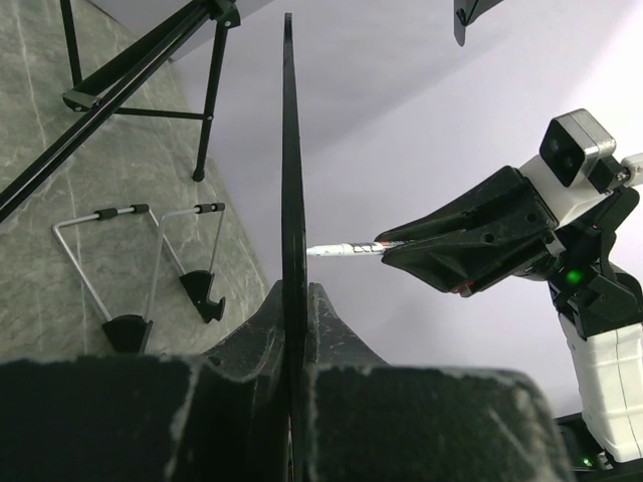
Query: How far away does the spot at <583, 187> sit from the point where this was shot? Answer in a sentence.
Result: The spot at <583, 187> has a depth from the camera of 28.2 cm.
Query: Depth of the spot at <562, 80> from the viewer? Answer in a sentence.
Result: The spot at <562, 80> sits 69.0 cm from the camera.
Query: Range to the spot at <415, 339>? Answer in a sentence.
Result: Relative to the camera, the spot at <415, 339> sits at a depth of 77.5 cm.
